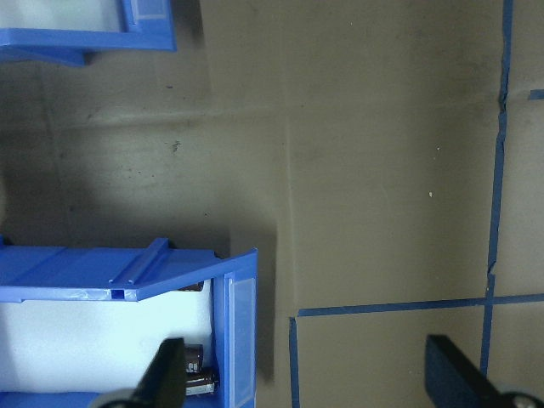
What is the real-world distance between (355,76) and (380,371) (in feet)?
1.162

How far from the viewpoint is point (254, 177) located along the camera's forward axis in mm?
435

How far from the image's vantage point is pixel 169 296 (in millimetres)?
434

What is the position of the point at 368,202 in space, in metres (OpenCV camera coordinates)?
(0.105, -0.001, 0.442)

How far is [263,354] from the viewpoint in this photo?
0.484 metres

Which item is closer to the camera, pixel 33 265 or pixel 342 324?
pixel 33 265

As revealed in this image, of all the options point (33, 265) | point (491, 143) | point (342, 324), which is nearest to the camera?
point (33, 265)

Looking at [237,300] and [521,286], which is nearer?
[237,300]

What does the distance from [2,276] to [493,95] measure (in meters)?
0.515

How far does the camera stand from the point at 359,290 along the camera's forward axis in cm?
46.6

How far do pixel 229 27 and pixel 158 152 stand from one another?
150 millimetres

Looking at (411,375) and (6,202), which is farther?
(411,375)

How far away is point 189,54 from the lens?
40.6cm

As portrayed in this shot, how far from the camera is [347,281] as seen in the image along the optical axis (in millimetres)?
463

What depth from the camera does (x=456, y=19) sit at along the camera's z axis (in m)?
0.399

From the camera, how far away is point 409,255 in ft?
1.497

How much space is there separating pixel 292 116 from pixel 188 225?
169 mm

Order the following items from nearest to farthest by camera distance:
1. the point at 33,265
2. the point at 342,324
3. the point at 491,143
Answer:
the point at 33,265 → the point at 491,143 → the point at 342,324

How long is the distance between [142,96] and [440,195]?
0.343m

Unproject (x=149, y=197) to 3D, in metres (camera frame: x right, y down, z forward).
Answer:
(-0.141, -0.006, 0.439)

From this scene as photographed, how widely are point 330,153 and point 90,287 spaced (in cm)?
26.7

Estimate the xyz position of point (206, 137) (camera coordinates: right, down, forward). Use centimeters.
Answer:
(-7.4, -7.1, 42.4)

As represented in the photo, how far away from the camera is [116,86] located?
1.353ft
